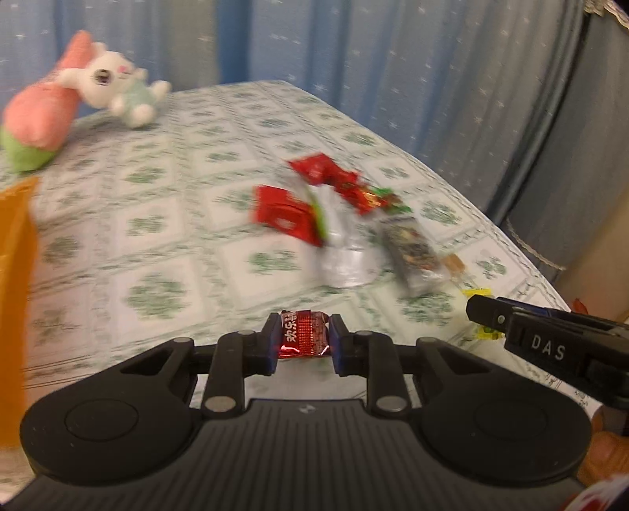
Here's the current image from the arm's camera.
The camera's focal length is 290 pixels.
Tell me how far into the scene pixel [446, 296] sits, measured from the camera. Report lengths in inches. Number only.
9.1
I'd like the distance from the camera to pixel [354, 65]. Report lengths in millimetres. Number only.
691
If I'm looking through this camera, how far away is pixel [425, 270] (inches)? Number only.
8.8
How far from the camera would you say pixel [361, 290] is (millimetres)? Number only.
231
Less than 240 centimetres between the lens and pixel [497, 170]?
Yes
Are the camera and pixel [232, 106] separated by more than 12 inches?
Yes
